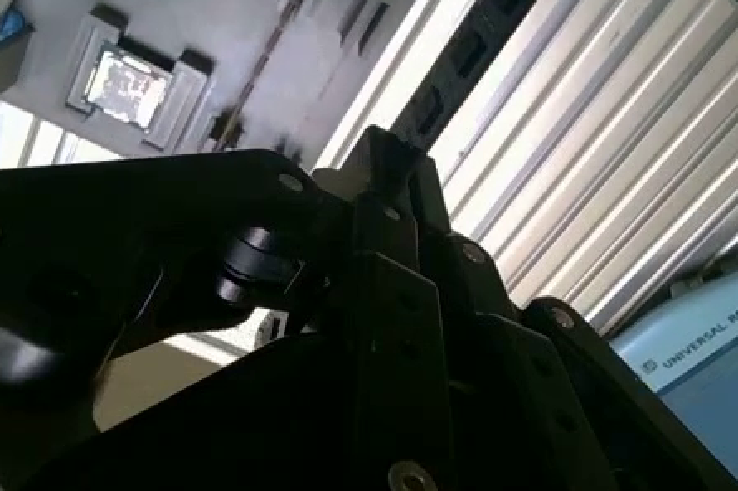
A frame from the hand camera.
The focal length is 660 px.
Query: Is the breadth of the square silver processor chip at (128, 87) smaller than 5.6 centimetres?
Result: Yes.
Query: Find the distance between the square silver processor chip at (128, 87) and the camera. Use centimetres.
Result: 33
